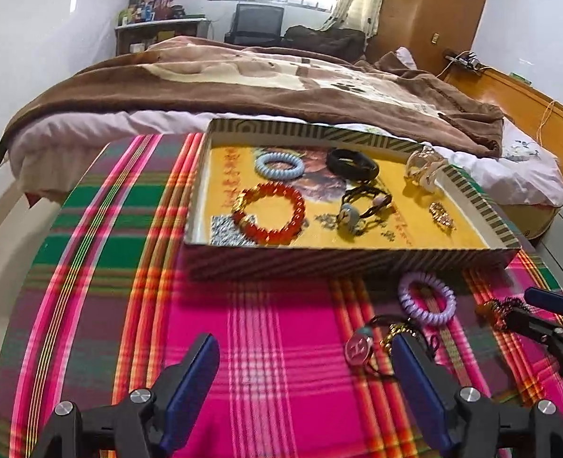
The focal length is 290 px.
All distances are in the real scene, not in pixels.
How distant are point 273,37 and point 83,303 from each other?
2.70 m

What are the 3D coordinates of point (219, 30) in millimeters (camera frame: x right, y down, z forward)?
(-596, -1813, 2145)

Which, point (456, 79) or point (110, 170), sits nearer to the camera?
point (110, 170)

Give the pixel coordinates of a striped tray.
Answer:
(348, 262)

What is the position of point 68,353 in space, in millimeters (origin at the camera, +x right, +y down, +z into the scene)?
(-138, 73, 134)

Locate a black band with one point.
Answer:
[353,162]

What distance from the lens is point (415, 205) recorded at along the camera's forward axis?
1.019 ft

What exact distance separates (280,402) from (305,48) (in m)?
2.46

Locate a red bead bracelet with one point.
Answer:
(297, 207)

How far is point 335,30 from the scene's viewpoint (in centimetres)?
212.4

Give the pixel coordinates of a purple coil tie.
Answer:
(433, 318)

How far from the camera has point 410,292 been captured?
8.41 inches

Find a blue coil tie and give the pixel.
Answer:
[282,175]

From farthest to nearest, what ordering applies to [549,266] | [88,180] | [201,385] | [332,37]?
[332,37], [549,266], [88,180], [201,385]

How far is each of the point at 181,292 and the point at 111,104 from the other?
549 millimetres

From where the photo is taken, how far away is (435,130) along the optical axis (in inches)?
32.85

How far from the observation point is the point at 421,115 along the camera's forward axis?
3.133 ft

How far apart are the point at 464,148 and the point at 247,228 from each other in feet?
2.78

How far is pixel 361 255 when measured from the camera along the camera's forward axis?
0.645ft

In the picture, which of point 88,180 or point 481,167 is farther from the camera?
point 481,167

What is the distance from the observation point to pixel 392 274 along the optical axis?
22.1cm

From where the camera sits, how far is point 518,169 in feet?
2.49

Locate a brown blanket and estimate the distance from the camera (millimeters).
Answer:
[264, 85], 808 millimeters
